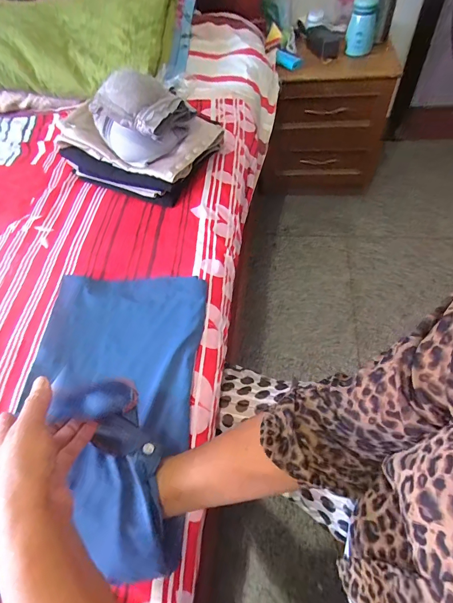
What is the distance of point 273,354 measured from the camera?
40.06 inches

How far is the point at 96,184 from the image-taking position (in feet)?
2.40

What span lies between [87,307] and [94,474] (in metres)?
0.27

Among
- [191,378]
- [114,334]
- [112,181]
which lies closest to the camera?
[191,378]

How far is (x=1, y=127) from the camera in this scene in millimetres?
899

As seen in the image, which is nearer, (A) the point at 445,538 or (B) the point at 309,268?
(A) the point at 445,538

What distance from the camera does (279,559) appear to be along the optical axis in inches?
29.04

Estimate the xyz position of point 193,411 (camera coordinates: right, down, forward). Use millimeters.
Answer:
(-46, 153, 472)

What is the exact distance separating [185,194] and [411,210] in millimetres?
1024

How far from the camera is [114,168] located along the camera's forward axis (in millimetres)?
691

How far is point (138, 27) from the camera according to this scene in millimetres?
898

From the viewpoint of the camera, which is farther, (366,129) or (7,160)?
(366,129)

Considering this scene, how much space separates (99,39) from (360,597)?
1.19 metres

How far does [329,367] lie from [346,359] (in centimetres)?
5.8

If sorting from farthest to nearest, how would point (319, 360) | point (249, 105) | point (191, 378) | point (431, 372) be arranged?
point (319, 360), point (249, 105), point (191, 378), point (431, 372)

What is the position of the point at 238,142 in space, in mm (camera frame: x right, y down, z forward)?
(29, -378, 808)

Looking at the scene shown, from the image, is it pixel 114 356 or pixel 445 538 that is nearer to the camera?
pixel 445 538

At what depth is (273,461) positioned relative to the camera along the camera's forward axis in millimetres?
337

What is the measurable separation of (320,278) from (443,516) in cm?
101.7

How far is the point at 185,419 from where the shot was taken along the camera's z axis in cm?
46.7

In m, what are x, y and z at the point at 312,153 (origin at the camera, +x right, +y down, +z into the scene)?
(0.312, -0.537, 1.237)

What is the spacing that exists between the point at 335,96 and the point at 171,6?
0.55 metres

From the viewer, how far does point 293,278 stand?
119.7 centimetres
